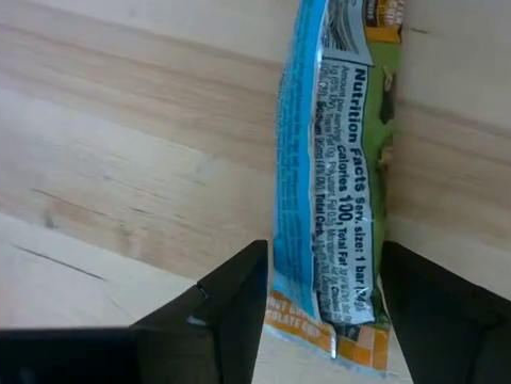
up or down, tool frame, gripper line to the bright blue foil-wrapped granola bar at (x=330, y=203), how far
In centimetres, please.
up by 2.5
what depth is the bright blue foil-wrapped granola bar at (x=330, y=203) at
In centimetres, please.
8.3
